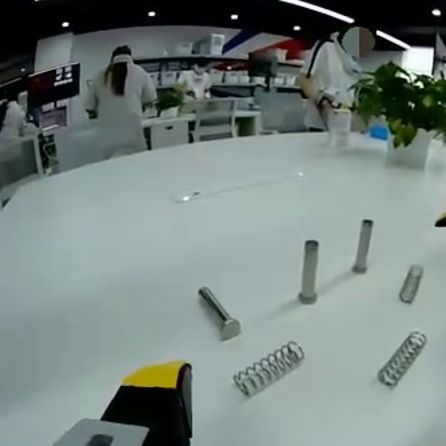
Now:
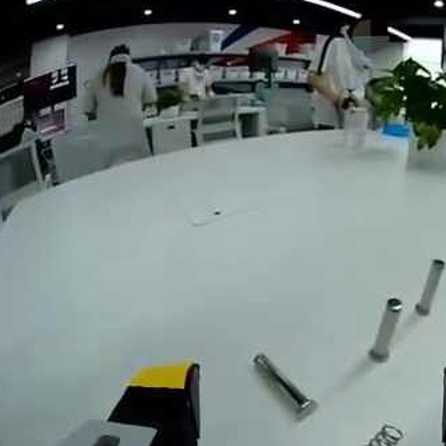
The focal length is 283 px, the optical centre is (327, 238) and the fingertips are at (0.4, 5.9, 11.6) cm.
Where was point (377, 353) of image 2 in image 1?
[304, 295]
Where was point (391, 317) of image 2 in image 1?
[310, 257]
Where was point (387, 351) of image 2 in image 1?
[315, 295]
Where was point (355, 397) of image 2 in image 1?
[278, 327]
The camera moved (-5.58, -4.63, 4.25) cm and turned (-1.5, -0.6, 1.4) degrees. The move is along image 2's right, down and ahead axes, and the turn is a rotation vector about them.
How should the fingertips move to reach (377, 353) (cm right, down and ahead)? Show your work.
Same point in image 1: (304, 295)
Lens distortion: small
Without the rotation = (304, 295) rotated by (1.5, 0.6, -1.4) degrees = (308, 288)
Shift in x = 308 - 377 = -69 px
Pixels from centre = 308 - 327 = -19 px
Depth = (focal length * move right - pixels from centre * move ahead) / shift = (283 * (-5.58) - (-19) * 4.25) / (-69) = (-1579.14 - (-80.75)) / (-69) = -1498.39 / (-69) = 21.7 cm
Right of the camera: about 4.1 cm
Down from the camera: about 9.5 cm
From the fingertips = (right, down, depth) - fingertips = (4.1, 9.5, 21.7) - (0.4, 5.9, 11.6) = (3.7, 3.6, 10.1) cm
Between the fingers? no
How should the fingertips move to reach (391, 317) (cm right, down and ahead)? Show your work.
Same point in image 1: (310, 257)
Lens distortion: small
Without the rotation = (310, 257) rotated by (1.5, 0.6, -1.4) degrees = (313, 250)
Shift in x = 313 - 391 = -78 px
Pixels from centre = 313 - 327 = -14 px
Depth = (focal length * move right - pixels from centre * move ahead) / shift = (283 * (-5.58) - (-14) * 4.25) / (-78) = (-1579.14 - (-59.5)) / (-78) = -1519.64 / (-78) = 19.5 cm
Right of the camera: about 4.6 cm
Down from the camera: about 5.7 cm
From the fingertips = (right, down, depth) - fingertips = (4.6, 5.7, 19.5) - (0.4, 5.9, 11.6) = (4.2, -0.2, 7.9) cm
Between the fingers? no
